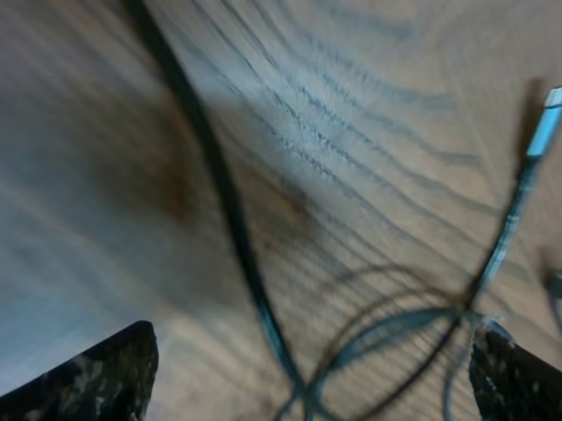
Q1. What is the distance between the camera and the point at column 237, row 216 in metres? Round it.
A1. 0.14

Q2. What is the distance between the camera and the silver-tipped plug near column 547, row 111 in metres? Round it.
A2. 0.16

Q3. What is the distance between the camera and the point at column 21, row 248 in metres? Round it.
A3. 0.12

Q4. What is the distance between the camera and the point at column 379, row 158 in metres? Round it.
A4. 0.15

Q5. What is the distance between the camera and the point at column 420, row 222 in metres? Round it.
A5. 0.16

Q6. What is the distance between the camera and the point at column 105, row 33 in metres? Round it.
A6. 0.11

